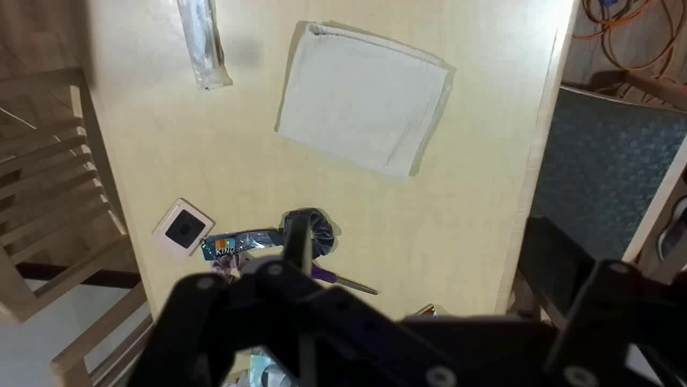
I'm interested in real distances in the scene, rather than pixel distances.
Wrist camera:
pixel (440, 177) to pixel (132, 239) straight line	61.8 cm
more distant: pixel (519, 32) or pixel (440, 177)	Pixel (440, 177)
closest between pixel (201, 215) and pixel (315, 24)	Pixel (315, 24)
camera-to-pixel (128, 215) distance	77.4 cm
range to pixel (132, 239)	79.9 cm
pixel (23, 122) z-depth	162.3 cm
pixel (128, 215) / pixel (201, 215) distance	15.9 cm
